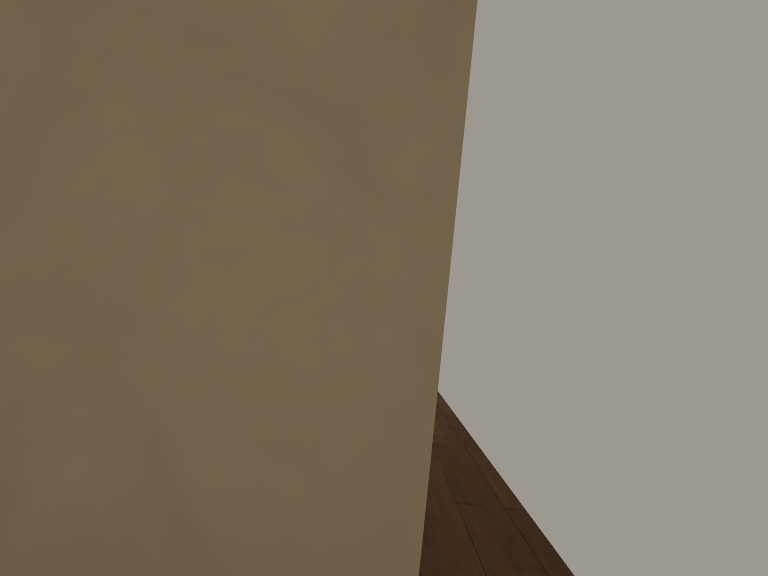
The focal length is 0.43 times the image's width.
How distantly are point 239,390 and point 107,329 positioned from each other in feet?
0.780

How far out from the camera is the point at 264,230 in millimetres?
579

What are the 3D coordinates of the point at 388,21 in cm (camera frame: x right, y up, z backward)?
(0.8, 46.7, -60.5)

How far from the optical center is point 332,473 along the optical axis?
0.560 meters

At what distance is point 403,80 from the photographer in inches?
23.60

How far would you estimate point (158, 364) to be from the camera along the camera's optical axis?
56.3cm

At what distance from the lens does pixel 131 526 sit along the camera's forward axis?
548mm

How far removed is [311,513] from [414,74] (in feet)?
2.477

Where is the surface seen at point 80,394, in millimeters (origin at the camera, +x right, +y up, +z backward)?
(-490, -172, -558)

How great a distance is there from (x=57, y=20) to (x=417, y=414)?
0.906m

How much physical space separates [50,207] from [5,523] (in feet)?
1.664

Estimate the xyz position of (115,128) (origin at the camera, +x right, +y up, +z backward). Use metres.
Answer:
(-0.453, 0.269, -0.583)

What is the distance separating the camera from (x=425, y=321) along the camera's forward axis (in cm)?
57.7

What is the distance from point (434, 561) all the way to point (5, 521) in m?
0.933

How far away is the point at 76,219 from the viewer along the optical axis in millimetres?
573

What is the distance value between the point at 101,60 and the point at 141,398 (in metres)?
0.575

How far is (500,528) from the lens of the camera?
1147 millimetres

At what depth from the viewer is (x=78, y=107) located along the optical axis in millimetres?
583
